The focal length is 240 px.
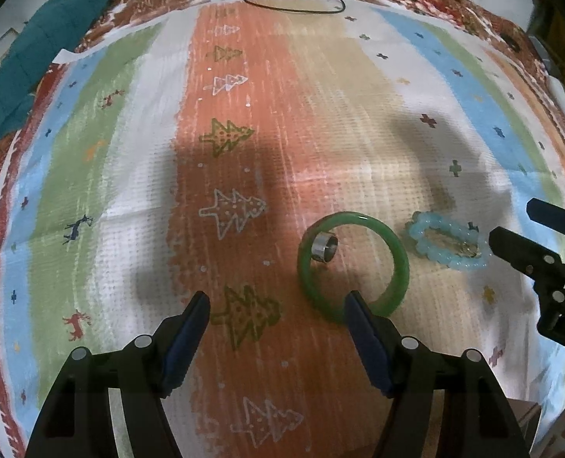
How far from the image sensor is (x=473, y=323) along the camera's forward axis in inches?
5.10

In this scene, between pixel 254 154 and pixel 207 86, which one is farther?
pixel 207 86

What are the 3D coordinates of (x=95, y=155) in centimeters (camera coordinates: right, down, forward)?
(-17.5, -7.1, 16.8)

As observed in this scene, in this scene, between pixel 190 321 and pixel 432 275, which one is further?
pixel 432 275

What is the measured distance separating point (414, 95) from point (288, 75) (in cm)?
13.3

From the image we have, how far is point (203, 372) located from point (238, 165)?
5.41 inches

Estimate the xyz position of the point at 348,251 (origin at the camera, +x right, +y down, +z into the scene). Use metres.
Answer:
(0.041, 0.014, 0.146)

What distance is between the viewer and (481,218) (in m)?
0.156

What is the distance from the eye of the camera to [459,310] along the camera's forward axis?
0.133m

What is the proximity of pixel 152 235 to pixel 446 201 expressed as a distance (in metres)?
0.221

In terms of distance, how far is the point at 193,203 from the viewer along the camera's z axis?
15.3 centimetres

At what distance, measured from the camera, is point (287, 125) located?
0.176 meters

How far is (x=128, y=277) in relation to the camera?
13.4cm

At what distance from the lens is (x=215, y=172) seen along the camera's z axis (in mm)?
161

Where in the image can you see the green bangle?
(353, 267)

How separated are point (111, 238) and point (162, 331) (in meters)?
0.108

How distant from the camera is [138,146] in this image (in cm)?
16.9

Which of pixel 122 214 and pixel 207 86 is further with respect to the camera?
pixel 207 86
